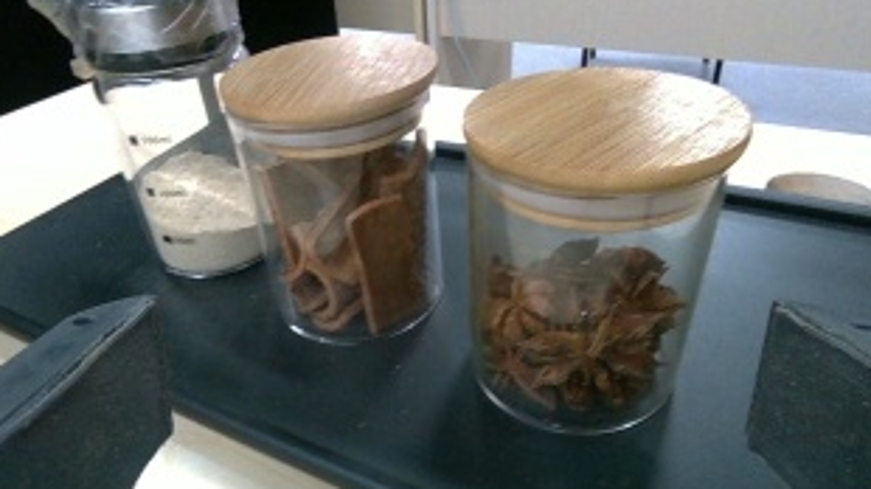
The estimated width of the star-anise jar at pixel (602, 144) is 6 cm.
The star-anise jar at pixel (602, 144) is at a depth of 13 cm.
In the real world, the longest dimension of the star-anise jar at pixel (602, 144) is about 10 cm.
